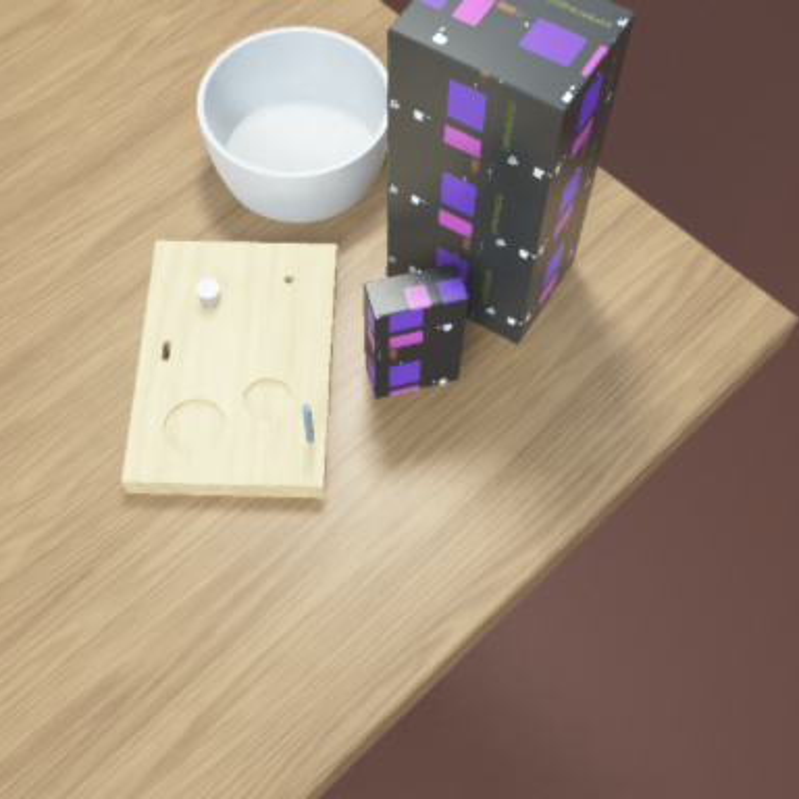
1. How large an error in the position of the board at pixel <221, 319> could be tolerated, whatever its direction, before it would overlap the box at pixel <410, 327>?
1.7 centimeters
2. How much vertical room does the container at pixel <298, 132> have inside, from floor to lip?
4.5 centimeters
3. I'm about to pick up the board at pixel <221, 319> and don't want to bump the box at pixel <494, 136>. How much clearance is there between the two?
2.6 centimeters
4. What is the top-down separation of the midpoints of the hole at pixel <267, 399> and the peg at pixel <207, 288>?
6.4 centimeters
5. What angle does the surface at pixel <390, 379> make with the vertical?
0 deg
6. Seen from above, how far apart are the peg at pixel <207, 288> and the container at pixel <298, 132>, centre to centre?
11.0 centimeters
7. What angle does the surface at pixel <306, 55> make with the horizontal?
85 deg
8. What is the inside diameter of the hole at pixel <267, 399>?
2.4 centimeters
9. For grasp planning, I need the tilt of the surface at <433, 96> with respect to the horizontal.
90 deg
